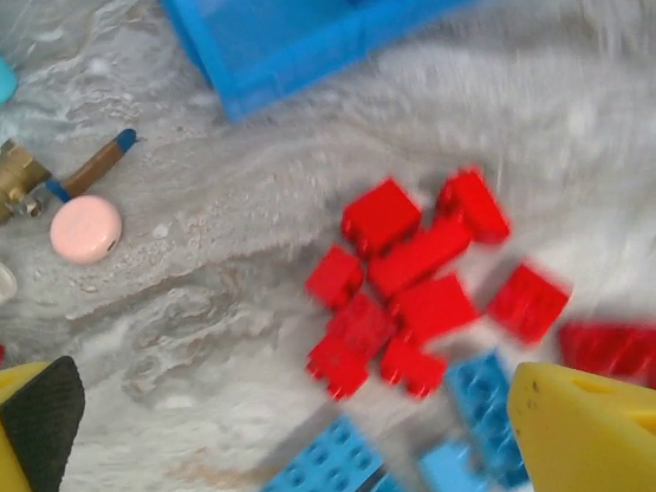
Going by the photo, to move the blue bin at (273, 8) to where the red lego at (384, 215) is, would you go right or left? Right.
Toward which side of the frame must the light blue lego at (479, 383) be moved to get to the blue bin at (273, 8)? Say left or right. Left.
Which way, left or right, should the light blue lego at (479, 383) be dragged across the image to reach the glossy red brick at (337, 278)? Left.
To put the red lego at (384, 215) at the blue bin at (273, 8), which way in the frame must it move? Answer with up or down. Up.
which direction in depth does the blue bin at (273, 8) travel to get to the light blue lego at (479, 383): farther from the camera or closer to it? Closer.
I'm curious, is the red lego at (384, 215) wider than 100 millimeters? No.
